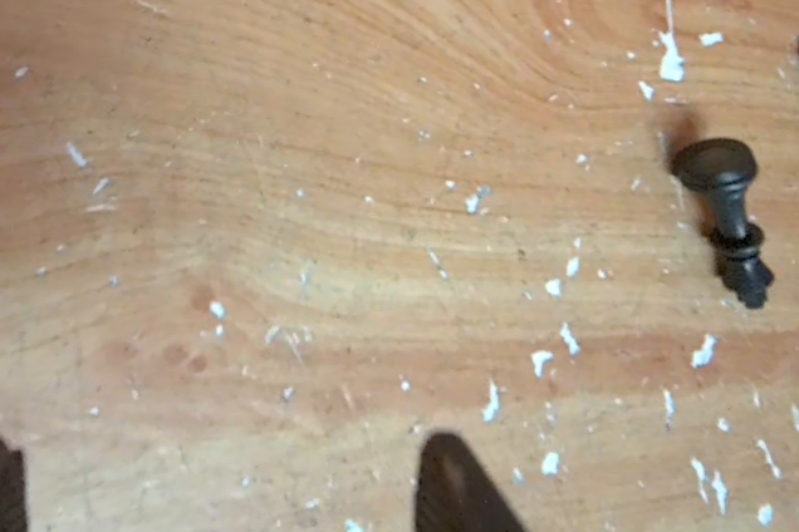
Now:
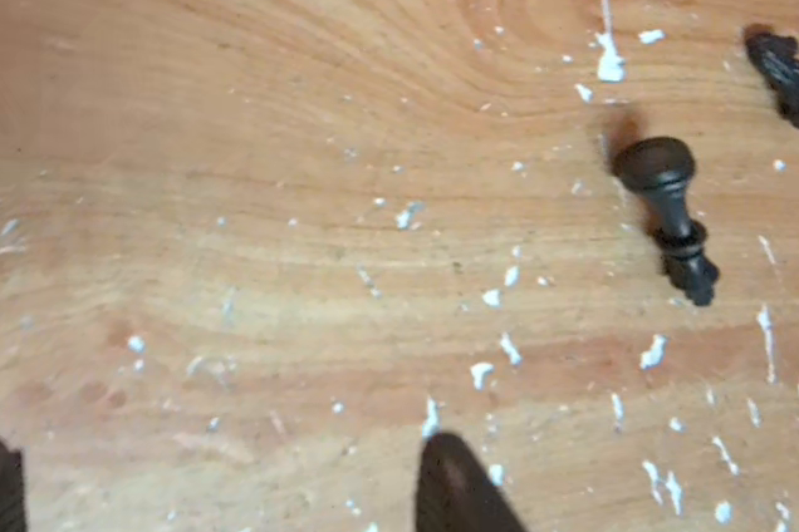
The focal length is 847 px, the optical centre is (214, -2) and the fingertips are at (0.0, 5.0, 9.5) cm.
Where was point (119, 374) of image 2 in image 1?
[201, 338]
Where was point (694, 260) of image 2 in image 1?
[748, 262]
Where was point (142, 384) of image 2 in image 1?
[222, 350]
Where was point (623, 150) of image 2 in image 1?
[681, 149]
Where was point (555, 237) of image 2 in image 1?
[615, 231]
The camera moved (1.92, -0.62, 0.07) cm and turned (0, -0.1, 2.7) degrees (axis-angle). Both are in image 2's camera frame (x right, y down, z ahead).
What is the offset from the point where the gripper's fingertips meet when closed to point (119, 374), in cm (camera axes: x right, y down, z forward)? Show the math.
In image 1: (201, 338)
Lens distortion: small
Corrected for the turn = (201, 338) rotated by (0, 0.1, -2.7) degrees = (219, 338)
Shift in x = 219 - 119 = 100 px
Pixels from centre = 219 - 214 = 5 px
Depth = (focal length * move right - pixels from centre * move ahead) / shift = (847 * 1.92 - 5 * 0.07) / 100 = (1626.24 - 0.35) / 100 = 1625.89 / 100 = 16.3 cm
Right of the camera: about -1.8 cm
Down from the camera: about 6.8 cm
From the fingertips = (right, down, depth) - fingertips = (-1.8, 6.8, 16.3) - (0.0, 5.0, 9.5) = (-1.8, 1.8, 6.8) cm
Would the fingertips close on that exact spot? no
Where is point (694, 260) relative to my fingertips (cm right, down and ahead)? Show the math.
In image 1: (748, 262)
Lens distortion: small
Corrected for the turn = (748, 262) rotated by (0, 0.1, -2.7) degrees = (762, 237)
Shift in x = 762 - 694 = 68 px
Pixels from centre = 762 - 214 = 548 px
Depth = (focal length * move right - pixels from centre * move ahead) / shift = (847 * 1.92 - 548 * 0.07) / 68 = (1626.24 - 38.36) / 68 = 1587.88 / 68 = 23.4 cm
Right of the camera: about 13.2 cm
Down from the camera: about 6.8 cm
From the fingertips = (right, down, depth) - fingertips = (13.2, 6.8, 23.4) - (0.0, 5.0, 9.5) = (13.2, 1.8, 13.9) cm
Would the fingertips close on that exact spot? no
